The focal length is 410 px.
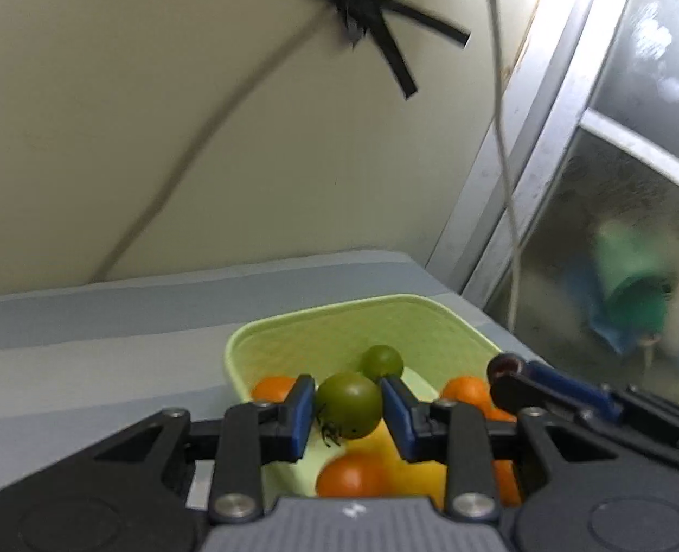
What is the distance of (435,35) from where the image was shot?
13.68 inches

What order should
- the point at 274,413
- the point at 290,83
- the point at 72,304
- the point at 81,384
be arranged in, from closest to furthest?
the point at 274,413 < the point at 81,384 < the point at 72,304 < the point at 290,83

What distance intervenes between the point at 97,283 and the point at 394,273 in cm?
30.7

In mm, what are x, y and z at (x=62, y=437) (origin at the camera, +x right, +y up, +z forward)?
(-155, -87, 171)

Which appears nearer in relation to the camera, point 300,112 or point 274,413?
point 274,413

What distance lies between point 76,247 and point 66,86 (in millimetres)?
130

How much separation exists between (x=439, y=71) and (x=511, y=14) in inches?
5.45

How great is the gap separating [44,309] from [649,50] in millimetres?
674

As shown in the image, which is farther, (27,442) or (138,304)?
(138,304)

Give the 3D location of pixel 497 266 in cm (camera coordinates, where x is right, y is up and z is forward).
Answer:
(21.9, 1.5, 53.4)

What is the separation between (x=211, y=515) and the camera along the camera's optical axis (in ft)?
0.182

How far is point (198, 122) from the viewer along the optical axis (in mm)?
284

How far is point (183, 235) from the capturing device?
0.334 meters

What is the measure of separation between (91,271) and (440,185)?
15.84 inches

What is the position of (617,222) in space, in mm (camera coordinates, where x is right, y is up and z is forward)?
(335, 68, 402)

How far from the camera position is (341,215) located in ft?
1.401

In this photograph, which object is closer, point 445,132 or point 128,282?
point 128,282

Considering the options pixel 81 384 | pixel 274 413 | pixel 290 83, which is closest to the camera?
pixel 274 413

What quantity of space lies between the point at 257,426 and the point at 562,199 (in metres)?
0.496

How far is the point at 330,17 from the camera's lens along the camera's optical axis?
0.285m

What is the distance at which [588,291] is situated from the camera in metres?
0.447

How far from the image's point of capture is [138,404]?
211 mm

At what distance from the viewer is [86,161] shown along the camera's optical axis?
0.247m
